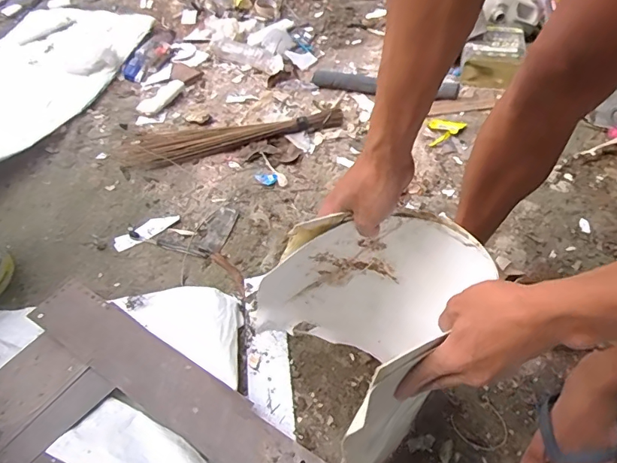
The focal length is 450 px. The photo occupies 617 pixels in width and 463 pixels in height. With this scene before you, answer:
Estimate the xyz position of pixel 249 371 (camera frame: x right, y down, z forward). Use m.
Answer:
(-0.101, 0.242, 0.796)

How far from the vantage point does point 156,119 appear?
1.290m

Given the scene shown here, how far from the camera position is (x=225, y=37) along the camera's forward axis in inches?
58.52

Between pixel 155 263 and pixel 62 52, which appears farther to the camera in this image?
pixel 62 52

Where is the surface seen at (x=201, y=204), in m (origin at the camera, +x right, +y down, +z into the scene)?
(-0.246, -0.063, 1.046)

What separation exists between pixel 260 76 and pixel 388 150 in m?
1.071

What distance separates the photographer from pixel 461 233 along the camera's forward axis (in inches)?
20.28

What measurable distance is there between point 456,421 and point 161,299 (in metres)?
0.560

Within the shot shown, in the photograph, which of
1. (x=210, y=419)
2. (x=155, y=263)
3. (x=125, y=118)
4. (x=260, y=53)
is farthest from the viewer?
(x=260, y=53)

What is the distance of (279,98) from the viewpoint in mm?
1315

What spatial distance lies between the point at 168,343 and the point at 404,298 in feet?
1.396

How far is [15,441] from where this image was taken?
0.706m

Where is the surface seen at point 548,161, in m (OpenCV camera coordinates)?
(0.316, -0.092, 0.586)

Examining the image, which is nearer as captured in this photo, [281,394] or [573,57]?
[573,57]

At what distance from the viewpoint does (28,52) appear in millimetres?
1552

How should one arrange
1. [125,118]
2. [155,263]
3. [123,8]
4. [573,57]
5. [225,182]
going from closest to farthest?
[573,57] < [155,263] < [225,182] < [125,118] < [123,8]

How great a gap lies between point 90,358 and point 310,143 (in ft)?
2.283

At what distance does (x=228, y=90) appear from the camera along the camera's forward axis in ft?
4.483

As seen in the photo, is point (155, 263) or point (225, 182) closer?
point (155, 263)

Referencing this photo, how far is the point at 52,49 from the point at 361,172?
1.495m

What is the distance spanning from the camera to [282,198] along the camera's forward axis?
103.2 centimetres

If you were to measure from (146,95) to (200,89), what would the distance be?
0.161m

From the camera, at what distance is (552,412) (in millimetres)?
694
